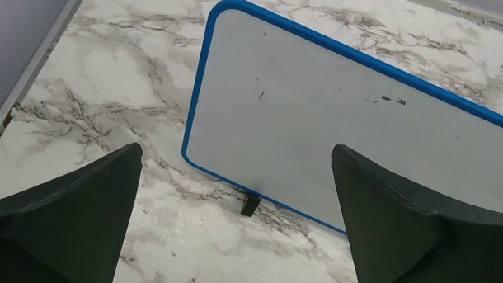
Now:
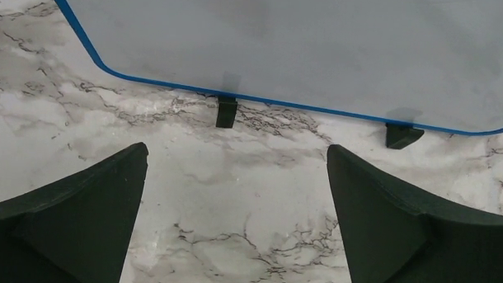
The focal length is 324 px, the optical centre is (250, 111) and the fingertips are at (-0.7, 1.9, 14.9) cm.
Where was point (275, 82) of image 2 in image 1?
[288, 191]
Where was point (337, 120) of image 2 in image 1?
[322, 230]
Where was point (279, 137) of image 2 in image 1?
[281, 233]
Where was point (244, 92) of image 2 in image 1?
[265, 193]
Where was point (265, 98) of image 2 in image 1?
[278, 201]
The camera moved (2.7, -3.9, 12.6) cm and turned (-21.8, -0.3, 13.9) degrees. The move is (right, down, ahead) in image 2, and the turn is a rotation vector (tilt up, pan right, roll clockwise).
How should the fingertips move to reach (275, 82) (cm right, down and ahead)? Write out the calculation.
In image 1: (288, 191)
Lens distortion: small
Corrected for the turn = (288, 191) rotated by (21.8, 0.3, -13.9) degrees = (292, 56)
Parallax in y = 56 − 82 = -26 px
Pixels from centre = 56 − 111 = -55 px
Depth = (focal length × move down − pixels from centre × move ahead) ÷ parallax = (324 × (-3.9) − (-55) × 12.6) ÷ (-26) = (-1263.6 − (-693)) ÷ (-26) = -570.6 ÷ (-26) = 21.9 cm
Right of the camera = (x − centre x) × depth ÷ focal length = (275 − 250) × 21.9 ÷ 324 = 1.7 cm
Down from the camera = (y − centre y) × depth ÷ focal length = (82 − 111) × 21.9 ÷ 324 = -2.0 cm
From the fingertips = (right, down, depth) − fingertips = (1.7, -2.0, 21.9) − (-0.7, 1.9, 14.9) = (2.4, -3.9, 7.0) cm
Would the fingertips close on that exact spot? no
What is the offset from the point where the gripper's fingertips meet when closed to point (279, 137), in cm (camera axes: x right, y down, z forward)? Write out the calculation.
In image 1: (281, 233)
Lens distortion: small
Corrected for the turn = (281, 233) rotated by (21.8, 0.3, -13.9) degrees = (293, 95)
Parallax in y = 95 − 137 = -42 px
Pixels from centre = 95 − 111 = -16 px
Depth = (focal length × move down − pixels from centre × move ahead) ÷ parallax = (324 × (-3.9) − (-16) × 12.6) ÷ (-42) = (-1263.6 − (-201.6)) ÷ (-42) = -1062 ÷ (-42) = 25.3 cm
Right of the camera = (x − centre x) × depth ÷ focal length = (279 − 250) × 25.3 ÷ 324 = 2.3 cm
Down from the camera = (y − centre y) × depth ÷ focal length = (137 − 111) × 25.3 ÷ 324 = 2.0 cm
From the fingertips = (right, down, depth) − fingertips = (2.3, 2.0, 25.3) − (-0.7, 1.9, 14.9) = (3.0, 0.1, 10.4) cm
Would the fingertips close on that exact spot? no
